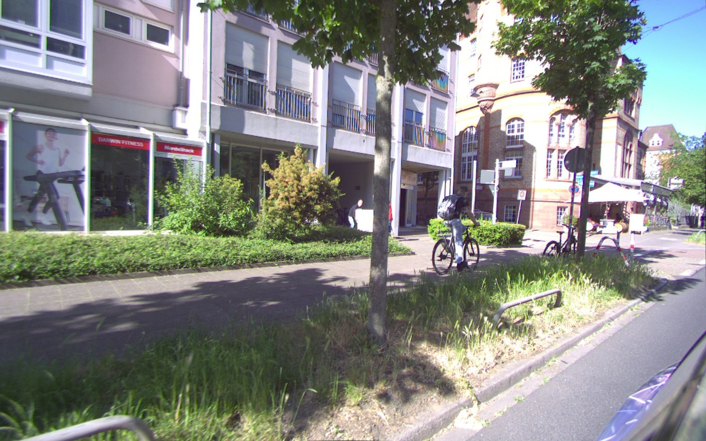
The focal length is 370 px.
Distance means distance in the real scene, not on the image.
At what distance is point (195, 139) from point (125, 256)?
18.2ft

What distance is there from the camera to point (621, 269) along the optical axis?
8.11 meters

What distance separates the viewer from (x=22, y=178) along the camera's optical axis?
7.83 m

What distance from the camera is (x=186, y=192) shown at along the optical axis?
8.34m

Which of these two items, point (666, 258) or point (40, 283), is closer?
point (40, 283)

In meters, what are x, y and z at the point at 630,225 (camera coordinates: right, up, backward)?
(19.46, -0.64, -25.20)

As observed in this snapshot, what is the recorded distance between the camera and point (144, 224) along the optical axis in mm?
7980

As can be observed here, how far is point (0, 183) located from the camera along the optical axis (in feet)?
25.3

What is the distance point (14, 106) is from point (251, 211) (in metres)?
6.13

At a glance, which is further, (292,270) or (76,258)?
(292,270)

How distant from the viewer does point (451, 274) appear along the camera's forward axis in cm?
730

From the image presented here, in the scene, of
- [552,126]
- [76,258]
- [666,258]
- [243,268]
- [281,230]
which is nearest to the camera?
[76,258]

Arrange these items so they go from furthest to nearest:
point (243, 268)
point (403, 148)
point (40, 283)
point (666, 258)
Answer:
1. point (403, 148)
2. point (666, 258)
3. point (243, 268)
4. point (40, 283)

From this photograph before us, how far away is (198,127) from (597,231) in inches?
1028

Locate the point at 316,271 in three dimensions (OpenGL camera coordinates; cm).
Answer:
(-61, -100, -692)

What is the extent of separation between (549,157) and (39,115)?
30945 mm

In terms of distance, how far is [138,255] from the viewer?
5982mm

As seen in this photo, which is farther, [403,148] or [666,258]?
[403,148]

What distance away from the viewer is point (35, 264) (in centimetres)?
501

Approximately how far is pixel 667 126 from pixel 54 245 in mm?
99663

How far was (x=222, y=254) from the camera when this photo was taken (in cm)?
671

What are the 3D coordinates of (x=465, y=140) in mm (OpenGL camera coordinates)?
(11343, 7028, -35406)

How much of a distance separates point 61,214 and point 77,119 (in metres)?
2.74
